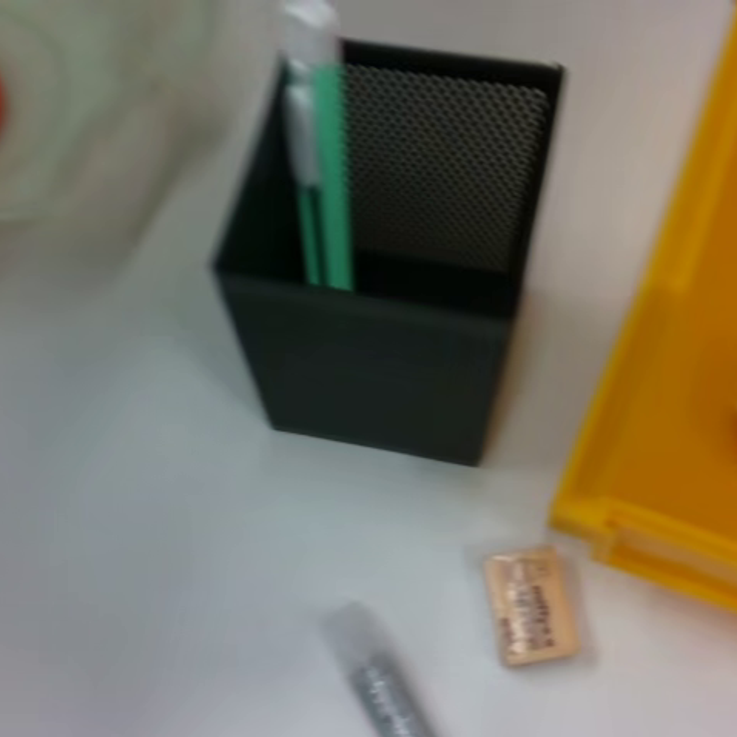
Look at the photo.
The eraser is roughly 2.2 centimetres across.
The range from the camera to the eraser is 27.3 centimetres.
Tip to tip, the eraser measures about 3.1 centimetres.
